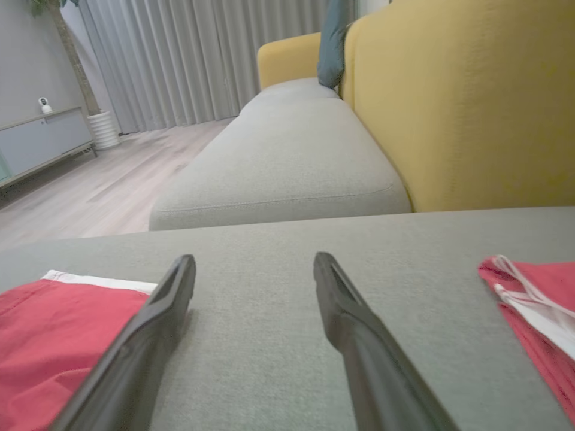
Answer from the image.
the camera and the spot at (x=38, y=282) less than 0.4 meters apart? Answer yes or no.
Yes
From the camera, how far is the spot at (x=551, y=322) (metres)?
0.203
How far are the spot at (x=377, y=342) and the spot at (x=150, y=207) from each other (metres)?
1.631
